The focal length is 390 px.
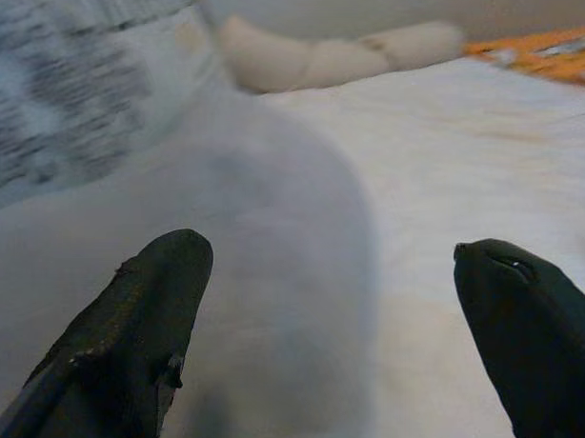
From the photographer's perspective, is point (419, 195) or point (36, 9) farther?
point (419, 195)

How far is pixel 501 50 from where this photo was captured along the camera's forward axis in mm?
1096

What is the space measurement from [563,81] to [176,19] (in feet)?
2.723

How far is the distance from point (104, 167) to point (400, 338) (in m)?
0.299

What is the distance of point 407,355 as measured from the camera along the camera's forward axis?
339mm

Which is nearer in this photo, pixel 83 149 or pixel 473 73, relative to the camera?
pixel 83 149

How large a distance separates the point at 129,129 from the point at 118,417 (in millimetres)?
342

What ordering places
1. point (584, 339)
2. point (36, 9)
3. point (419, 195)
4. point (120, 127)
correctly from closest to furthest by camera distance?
1. point (584, 339)
2. point (36, 9)
3. point (120, 127)
4. point (419, 195)

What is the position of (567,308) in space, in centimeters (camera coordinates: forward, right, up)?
(6.5, 4.8, -1.5)

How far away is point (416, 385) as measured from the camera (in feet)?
1.031

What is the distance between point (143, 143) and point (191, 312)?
32.2cm

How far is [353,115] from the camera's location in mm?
883

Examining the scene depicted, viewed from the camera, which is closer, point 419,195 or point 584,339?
point 584,339

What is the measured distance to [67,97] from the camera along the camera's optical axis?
11.62 inches

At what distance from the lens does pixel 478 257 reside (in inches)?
3.49

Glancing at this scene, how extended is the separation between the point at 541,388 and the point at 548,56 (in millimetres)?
1201

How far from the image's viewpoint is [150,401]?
69mm

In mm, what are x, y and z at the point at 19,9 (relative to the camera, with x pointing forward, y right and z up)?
(278, -193, 149)

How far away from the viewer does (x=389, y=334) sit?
36.0cm

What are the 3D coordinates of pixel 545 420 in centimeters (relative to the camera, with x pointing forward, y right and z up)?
(6.6, 4.4, -3.5)

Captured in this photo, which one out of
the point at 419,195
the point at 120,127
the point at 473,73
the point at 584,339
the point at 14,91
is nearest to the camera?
the point at 584,339

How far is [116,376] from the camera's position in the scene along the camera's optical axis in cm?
6.1

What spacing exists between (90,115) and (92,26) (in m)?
0.105
